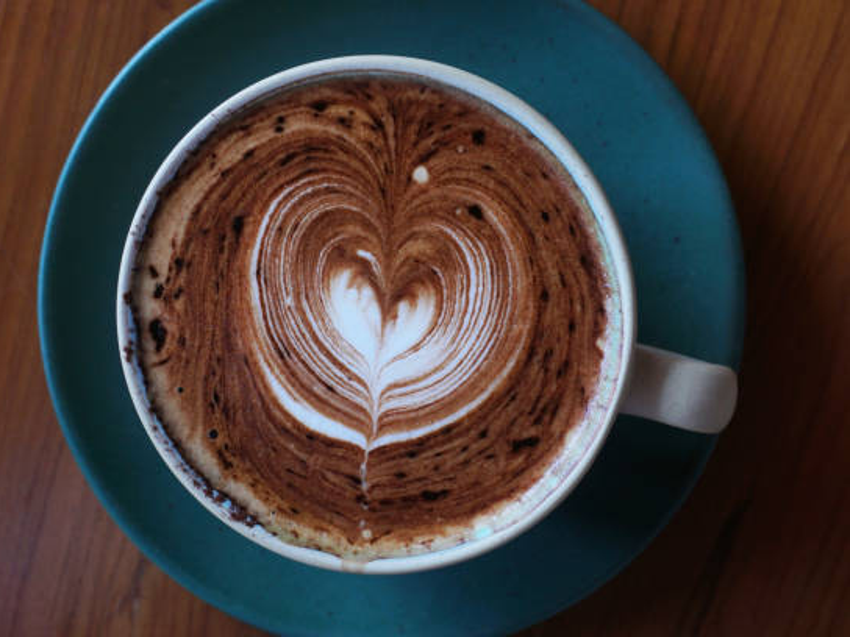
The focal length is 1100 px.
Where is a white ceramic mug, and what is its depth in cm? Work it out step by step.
Position in the image: (624, 387)
Endpoints: (141, 205), (717, 430)
Apparent span = √((717 - 141)² + (430 - 205)²) = 618 px
Actual span ≈ 11.7 cm
Depth = focal length · actual span / apparent span = 1100 · 11.7 / 618 = 20.8 cm
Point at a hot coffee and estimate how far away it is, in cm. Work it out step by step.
Position in the image: (367, 313)
Endpoints: (325, 547), (414, 78)
Apparent span = √((414 - 325)² + (547 - 78)²) = 477 px
Actual span ≈ 9.7 cm
Depth = focal length · actual span / apparent span = 1100 · 9.7 / 477 = 22.4 cm
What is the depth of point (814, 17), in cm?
25.1
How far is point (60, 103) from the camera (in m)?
0.267
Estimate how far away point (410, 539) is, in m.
0.223
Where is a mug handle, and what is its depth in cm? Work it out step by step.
Position in the image: (680, 391)
Endpoints: (632, 377), (733, 405)
Apparent span = √((733 - 632)² + (405 - 377)²) = 105 px
Actual span ≈ 2.0 cm
Depth = focal length · actual span / apparent span = 1100 · 2.0 / 105 = 21.0 cm
